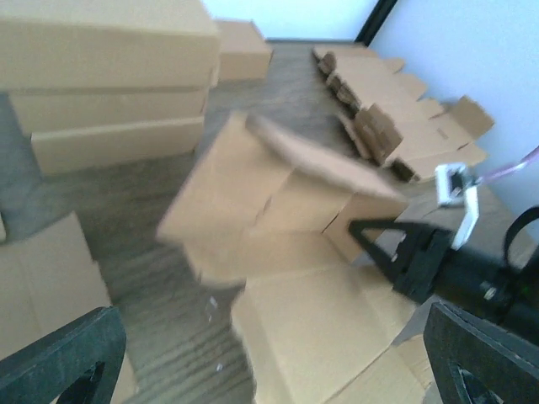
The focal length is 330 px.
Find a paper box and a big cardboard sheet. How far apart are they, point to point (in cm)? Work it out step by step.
Paper box: pixel (246, 54), depth ≈ 53.8 cm
Big cardboard sheet: pixel (45, 111), depth ≈ 29.5 cm
Gap across the image ≈ 22.9 cm
Depth gap = 53.8 - 29.5 = 24.3 cm
Distance = √(gap across the image² + depth gap²) = √(22.9² + 24.3²) = 33.4 cm
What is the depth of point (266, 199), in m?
0.20
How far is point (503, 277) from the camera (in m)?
0.27
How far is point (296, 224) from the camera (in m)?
0.34
